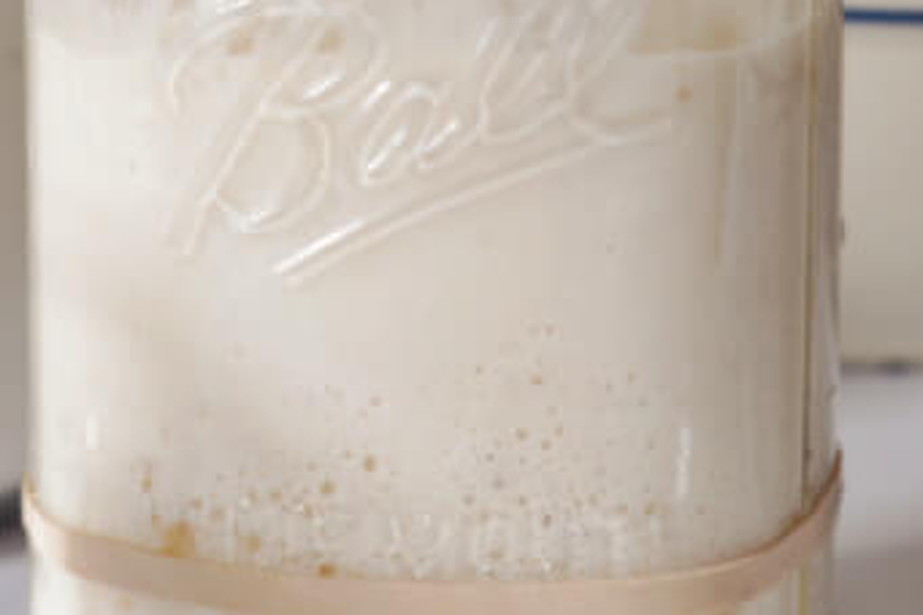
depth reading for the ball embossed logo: 59 cm
